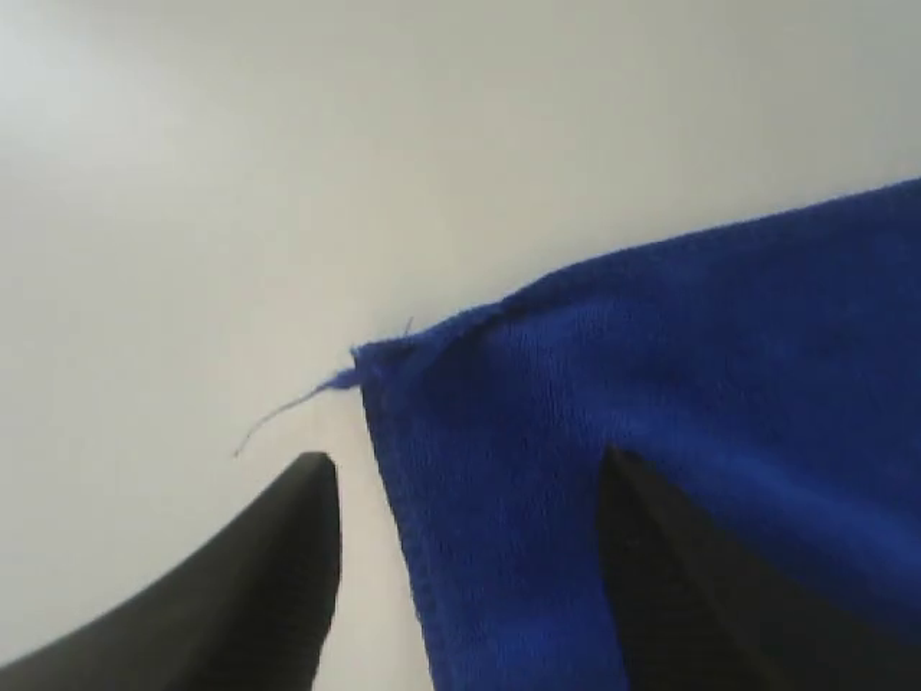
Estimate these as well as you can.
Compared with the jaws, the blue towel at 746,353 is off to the right.
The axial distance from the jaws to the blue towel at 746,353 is 7.1 centimetres.
